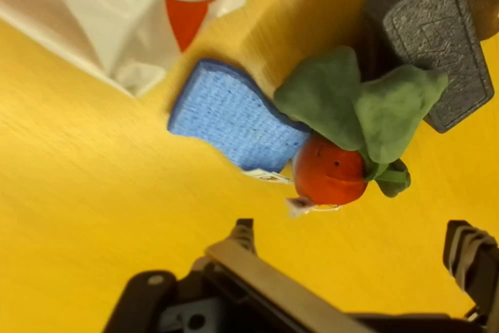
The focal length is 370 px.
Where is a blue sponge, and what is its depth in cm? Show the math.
Location: (241, 117)
Edge pixels: (182, 88), (298, 150)
Span in pixels = √((298 − 182)² + (150 − 88)²) = 132 px
Actual span ≈ 11.4 cm
Distance from the camera = focal length × actual span / span in pixels = 370 × 11.4 / 132 = 32.0 cm
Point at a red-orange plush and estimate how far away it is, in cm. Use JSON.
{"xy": [330, 174], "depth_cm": 29.6}
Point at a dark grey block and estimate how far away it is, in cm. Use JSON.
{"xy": [442, 55], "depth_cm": 24.4}
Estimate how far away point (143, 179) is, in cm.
33.4
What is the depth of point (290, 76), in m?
0.30
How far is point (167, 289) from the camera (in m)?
0.10
